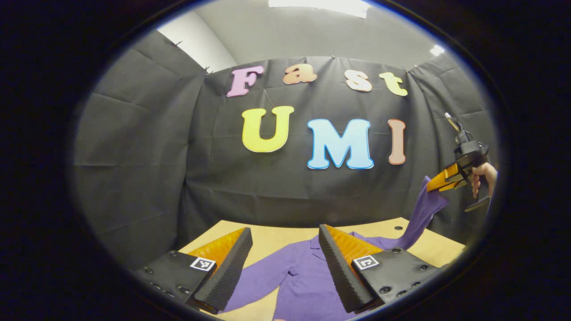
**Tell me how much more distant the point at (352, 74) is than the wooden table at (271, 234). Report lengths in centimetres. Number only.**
19.9

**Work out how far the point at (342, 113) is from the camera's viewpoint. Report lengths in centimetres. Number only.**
83.8

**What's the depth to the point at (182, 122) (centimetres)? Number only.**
89.4

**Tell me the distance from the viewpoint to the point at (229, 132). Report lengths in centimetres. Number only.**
90.7

